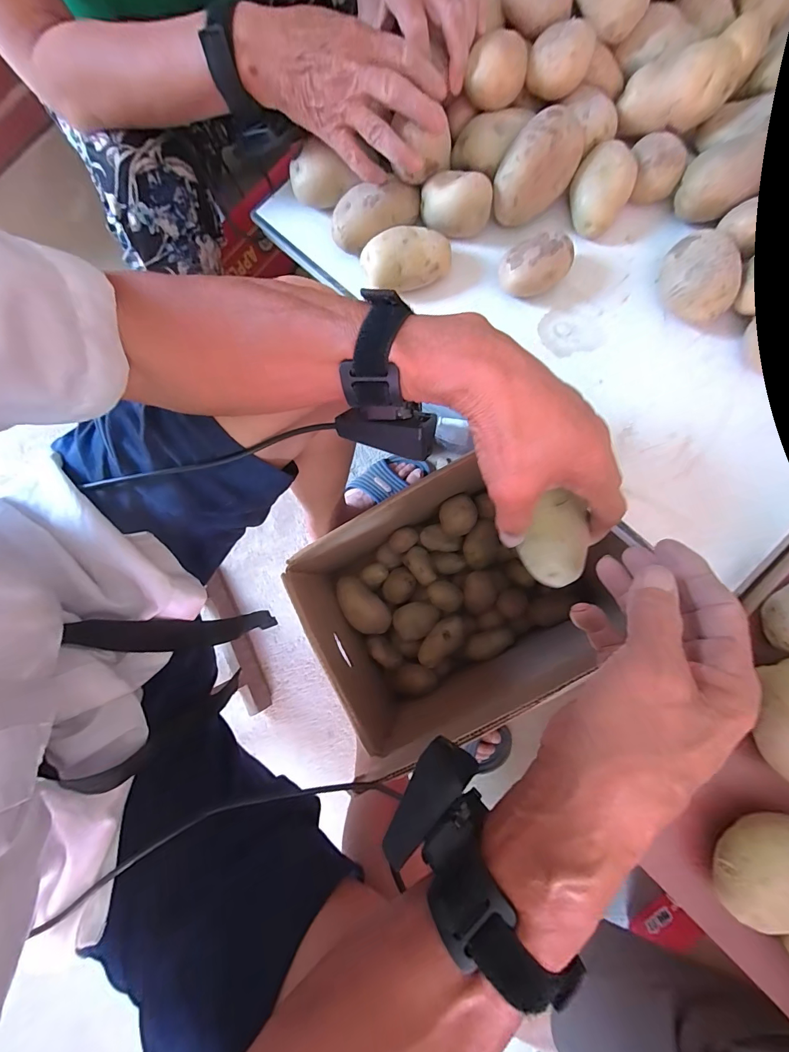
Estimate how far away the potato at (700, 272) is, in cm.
32.5
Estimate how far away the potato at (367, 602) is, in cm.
64.9
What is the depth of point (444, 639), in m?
0.62
